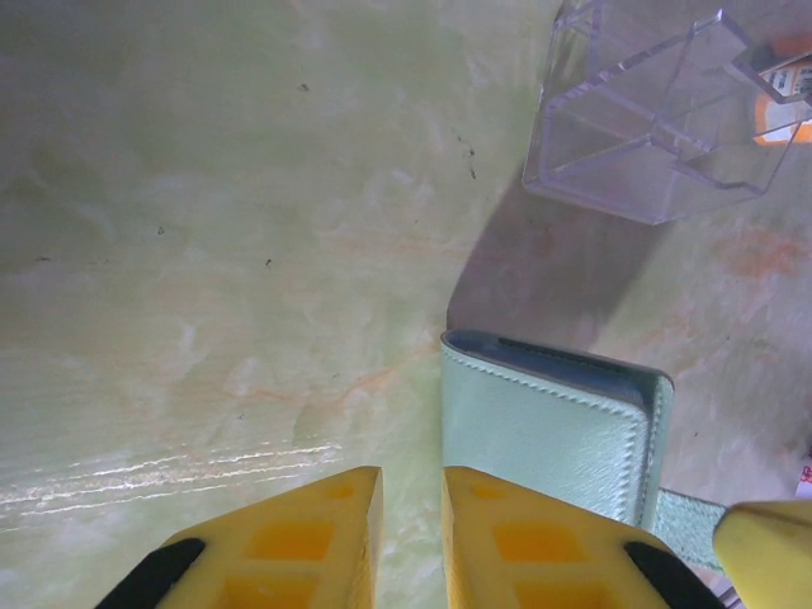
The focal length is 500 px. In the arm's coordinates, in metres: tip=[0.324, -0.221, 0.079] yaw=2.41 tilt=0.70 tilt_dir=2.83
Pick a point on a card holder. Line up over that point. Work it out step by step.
Card holder: at (565, 424)
Going straight down, the gripper lands at: (276, 361)
Gap right in the picture ≈ 0.068 m
Gap up in the picture ≈ -0.019 m
Picture right, in the arm's axes = (cos(yaw), sin(yaw)) = (cos(2.41), sin(2.41)) = (-0.744, 0.668)
Picture up, in the arm's axes = (-sin(yaw), cos(yaw)) = (-0.668, -0.744)
Move = gap right × picture right + gap up × picture up = 0.068 × (-0.744, 0.668) + (-0.019) × (-0.668, -0.744) = (-0.038, 0.060) m
New position = tip + move = (0.324, -0.221) + (-0.038, 0.060) = (0.286, -0.161) m
Distance to move = √((-0.038)² + 0.060²) = 0.071 m
Lined up already (within 0.02 m)? 0.071 ≥ 0.02, so no
